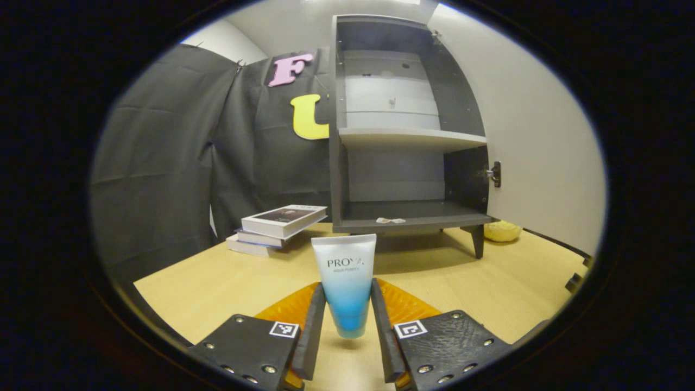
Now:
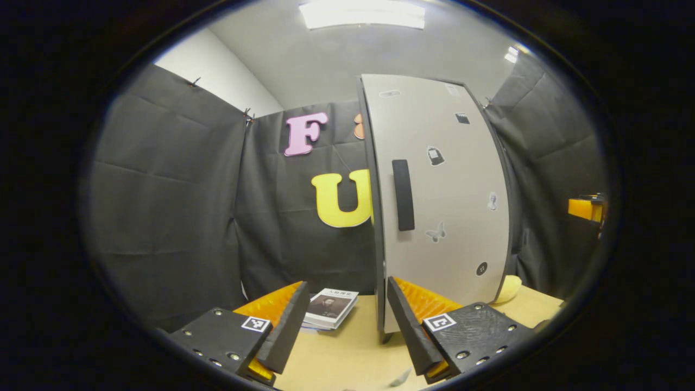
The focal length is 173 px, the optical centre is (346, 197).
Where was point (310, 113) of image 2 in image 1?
[297, 55]
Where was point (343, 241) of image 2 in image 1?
[316, 158]
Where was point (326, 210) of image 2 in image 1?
[301, 124]
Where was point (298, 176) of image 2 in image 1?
[278, 100]
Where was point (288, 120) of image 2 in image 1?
[275, 62]
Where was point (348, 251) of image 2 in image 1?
[320, 166]
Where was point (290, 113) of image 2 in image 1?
[278, 57]
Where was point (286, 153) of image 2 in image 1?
[270, 84]
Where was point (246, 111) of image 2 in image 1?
[238, 61]
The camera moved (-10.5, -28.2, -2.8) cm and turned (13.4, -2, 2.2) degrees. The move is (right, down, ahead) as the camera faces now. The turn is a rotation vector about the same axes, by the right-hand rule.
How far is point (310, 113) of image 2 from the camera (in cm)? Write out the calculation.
Match in image 1: (297, 55)
Lens distortion: too large to triangulate
Estimated depth ≈ 106.3 cm
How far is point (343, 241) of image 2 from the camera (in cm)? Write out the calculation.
Match in image 1: (316, 158)
Lens distortion: too large to triangulate
Estimated depth ≈ 86.3 cm
